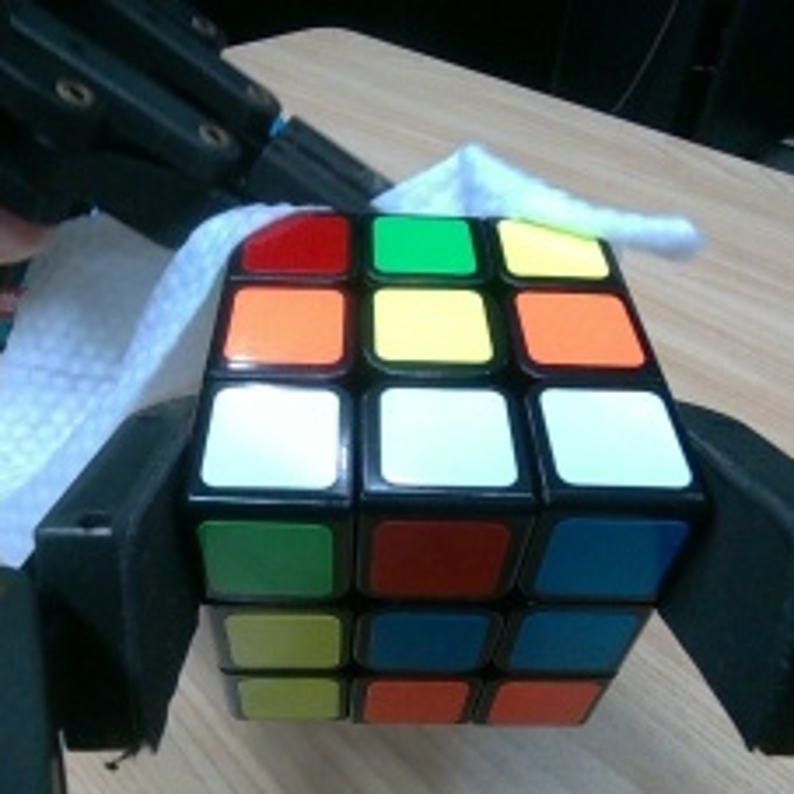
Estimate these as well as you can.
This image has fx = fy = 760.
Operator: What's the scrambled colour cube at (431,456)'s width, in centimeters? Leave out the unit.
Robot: 5.4
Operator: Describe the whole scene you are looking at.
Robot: A scrambled puzzle cube with colourful stickers sits between two black gripper fingers. Behind it are a white textured cloth or wipe and a black mechanical part, above a pale wood-grain table. The far background is dark.
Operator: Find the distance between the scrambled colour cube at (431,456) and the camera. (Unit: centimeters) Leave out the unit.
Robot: 8.1
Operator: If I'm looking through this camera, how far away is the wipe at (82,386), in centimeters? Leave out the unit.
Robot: 14.5
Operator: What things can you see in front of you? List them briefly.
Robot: Puzzle cube, white textured cloth, black gripper parts, wooden table.
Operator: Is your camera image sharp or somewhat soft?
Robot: Somewhat soft and grainy.
